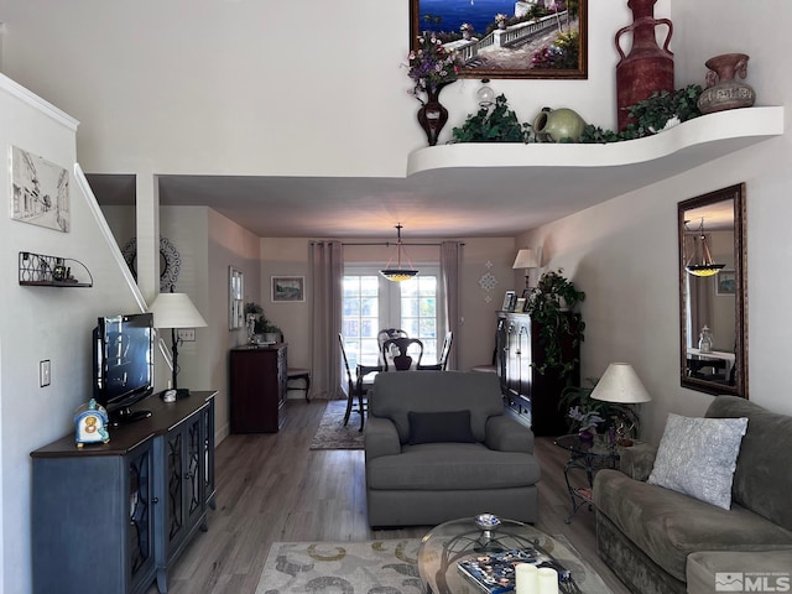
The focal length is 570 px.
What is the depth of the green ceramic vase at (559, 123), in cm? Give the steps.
Endpoints: (532, 124), (586, 124)
Real size ≈ 37.3 cm
Size in pixels = 586 - 532 = 54 px
Depth = focal length × real size / size in pixels = 570 × 37.3 / 54 = 393.7 cm
